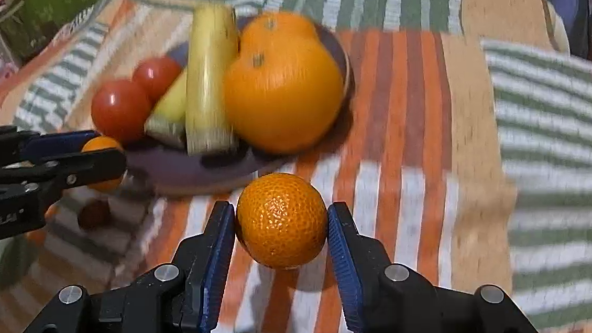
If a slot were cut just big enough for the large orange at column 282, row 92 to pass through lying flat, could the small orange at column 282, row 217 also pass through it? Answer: yes
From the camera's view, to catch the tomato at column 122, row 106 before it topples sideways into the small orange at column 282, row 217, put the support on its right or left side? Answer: right
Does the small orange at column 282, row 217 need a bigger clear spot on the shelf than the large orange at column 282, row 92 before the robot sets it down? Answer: no
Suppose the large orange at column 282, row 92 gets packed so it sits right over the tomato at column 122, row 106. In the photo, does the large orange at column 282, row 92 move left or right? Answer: left
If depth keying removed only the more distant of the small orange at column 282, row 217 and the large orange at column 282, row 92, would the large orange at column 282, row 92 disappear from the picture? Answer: yes
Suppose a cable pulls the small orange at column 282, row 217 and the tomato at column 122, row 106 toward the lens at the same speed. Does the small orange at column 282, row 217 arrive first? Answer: yes
